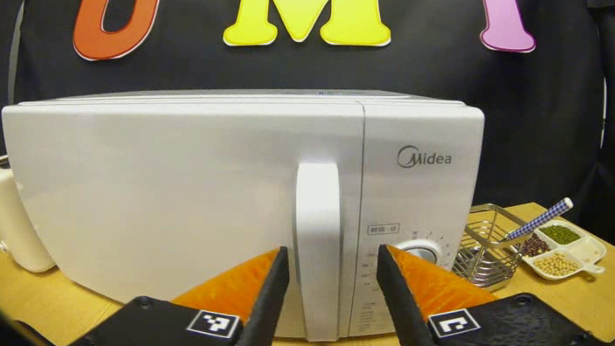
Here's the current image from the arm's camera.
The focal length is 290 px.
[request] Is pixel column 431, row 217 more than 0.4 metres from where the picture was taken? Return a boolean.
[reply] False
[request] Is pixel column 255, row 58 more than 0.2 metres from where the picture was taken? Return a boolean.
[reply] True
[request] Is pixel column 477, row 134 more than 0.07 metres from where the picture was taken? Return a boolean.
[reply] True
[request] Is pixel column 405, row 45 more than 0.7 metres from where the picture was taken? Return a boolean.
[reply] False
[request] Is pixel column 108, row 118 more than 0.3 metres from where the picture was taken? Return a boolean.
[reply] False
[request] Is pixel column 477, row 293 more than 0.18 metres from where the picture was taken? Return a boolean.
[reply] False
